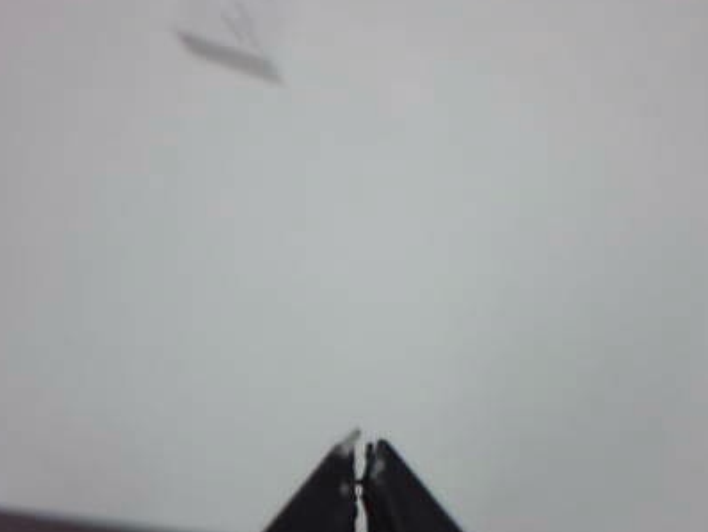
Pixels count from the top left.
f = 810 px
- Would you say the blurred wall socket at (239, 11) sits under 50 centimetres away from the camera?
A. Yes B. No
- B
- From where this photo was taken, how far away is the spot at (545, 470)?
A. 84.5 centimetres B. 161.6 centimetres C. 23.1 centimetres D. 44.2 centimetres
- A
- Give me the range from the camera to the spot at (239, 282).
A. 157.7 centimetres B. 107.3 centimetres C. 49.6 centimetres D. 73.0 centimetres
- D
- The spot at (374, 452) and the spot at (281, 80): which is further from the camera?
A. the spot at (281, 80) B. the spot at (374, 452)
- A
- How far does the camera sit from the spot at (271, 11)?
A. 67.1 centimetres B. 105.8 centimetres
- A
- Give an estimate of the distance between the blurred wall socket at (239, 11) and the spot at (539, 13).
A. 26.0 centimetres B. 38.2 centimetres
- A
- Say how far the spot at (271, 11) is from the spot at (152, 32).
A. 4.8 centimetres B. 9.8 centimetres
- B
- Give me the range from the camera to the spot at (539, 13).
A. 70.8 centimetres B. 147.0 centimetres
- A
